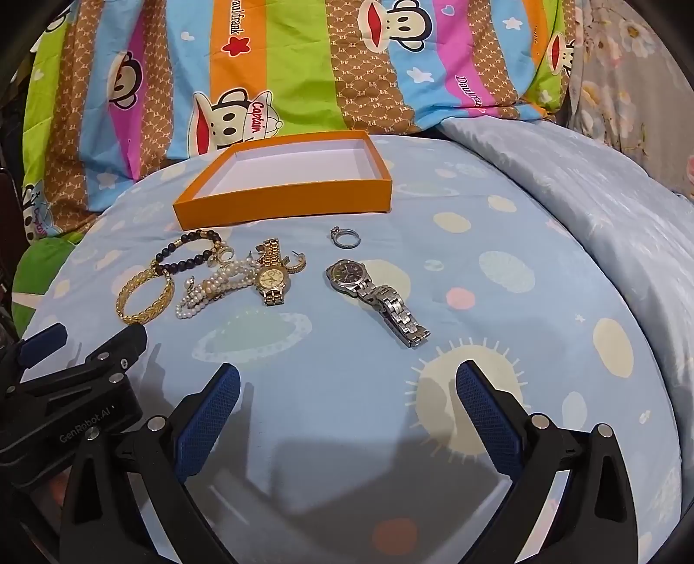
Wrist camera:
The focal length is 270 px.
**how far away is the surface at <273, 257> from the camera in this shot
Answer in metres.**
0.185 m.

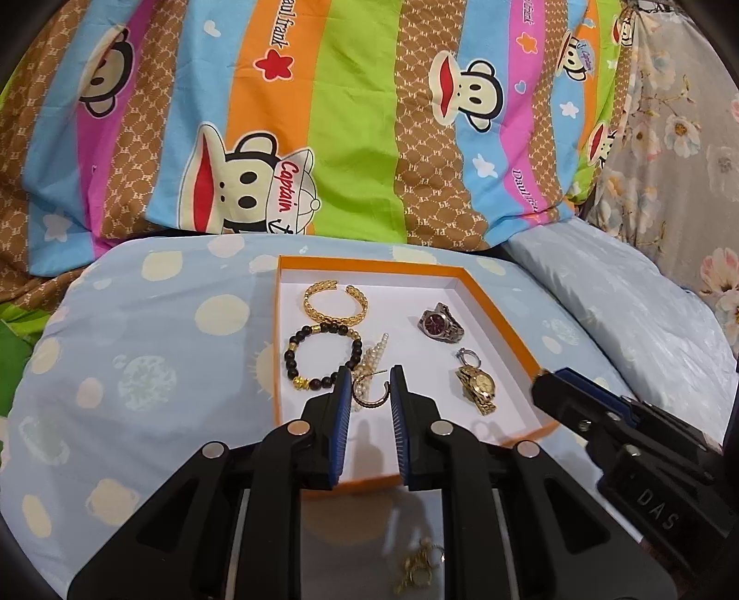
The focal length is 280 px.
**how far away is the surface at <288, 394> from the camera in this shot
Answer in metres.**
0.181 m.

